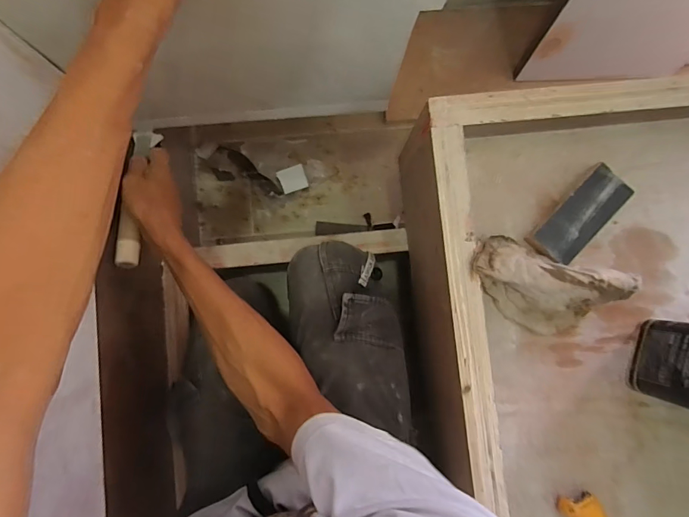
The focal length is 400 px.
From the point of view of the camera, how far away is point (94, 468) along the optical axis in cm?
37.5

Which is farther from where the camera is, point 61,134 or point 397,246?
point 397,246

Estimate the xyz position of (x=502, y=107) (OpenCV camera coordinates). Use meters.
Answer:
(0.174, -0.166, 0.441)

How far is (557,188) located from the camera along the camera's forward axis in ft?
1.58

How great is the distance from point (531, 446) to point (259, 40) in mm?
586

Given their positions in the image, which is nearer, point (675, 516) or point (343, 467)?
point (343, 467)

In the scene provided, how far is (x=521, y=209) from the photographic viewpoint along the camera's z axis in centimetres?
48.2

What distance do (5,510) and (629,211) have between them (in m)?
0.60

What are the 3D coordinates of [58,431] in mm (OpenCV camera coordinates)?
(-239, 145, 331)

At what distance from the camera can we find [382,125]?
33.49 inches

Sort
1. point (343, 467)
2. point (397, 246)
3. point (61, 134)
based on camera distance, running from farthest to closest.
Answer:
point (397, 246)
point (343, 467)
point (61, 134)

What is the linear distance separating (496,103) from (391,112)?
55.3 centimetres

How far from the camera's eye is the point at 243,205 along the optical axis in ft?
2.67

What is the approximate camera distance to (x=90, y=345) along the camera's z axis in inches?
15.24

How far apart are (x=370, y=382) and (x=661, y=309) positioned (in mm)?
354

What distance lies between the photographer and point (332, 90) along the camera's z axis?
1.612ft

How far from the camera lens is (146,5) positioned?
263mm

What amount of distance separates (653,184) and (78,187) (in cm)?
58.6

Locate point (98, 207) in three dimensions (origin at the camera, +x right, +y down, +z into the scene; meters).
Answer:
(-0.153, -0.032, 0.246)

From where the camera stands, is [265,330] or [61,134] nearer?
[61,134]

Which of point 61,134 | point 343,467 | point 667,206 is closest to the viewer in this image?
point 61,134

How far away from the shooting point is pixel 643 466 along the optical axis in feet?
1.54

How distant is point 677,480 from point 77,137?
2.236 feet
